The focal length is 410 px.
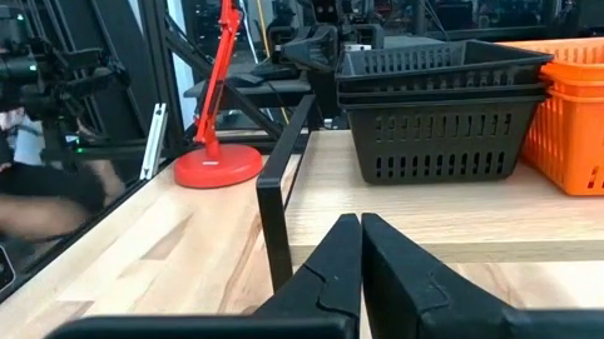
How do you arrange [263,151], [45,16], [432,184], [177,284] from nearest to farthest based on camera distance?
1. [432,184]
2. [177,284]
3. [263,151]
4. [45,16]

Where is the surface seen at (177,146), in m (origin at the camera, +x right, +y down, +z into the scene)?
(-0.243, -0.045, 0.810)

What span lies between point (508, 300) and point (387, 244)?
337 mm

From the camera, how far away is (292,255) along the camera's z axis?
0.20 meters

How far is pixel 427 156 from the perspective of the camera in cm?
23.3

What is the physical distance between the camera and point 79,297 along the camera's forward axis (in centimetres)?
41.4

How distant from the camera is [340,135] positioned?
1.165 ft

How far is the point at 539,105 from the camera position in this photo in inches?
8.72

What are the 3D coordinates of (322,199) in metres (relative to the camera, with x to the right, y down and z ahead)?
(0.012, 0.017, 0.237)

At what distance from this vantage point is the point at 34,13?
249.9cm

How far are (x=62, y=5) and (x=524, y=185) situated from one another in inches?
115.43

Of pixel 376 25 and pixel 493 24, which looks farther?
pixel 493 24

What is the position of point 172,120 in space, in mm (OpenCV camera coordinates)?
(-247, -94, 793)

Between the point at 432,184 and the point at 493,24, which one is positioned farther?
the point at 493,24

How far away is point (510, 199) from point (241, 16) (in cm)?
66.1

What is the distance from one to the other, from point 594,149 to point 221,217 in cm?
44.8

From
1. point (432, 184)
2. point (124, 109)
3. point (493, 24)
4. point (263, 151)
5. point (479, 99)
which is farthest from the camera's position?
point (493, 24)

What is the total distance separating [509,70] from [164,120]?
2.233 ft

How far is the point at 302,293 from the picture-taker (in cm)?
6.4

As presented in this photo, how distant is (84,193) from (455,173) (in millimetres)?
631

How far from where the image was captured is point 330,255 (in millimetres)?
78

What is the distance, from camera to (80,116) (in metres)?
0.87
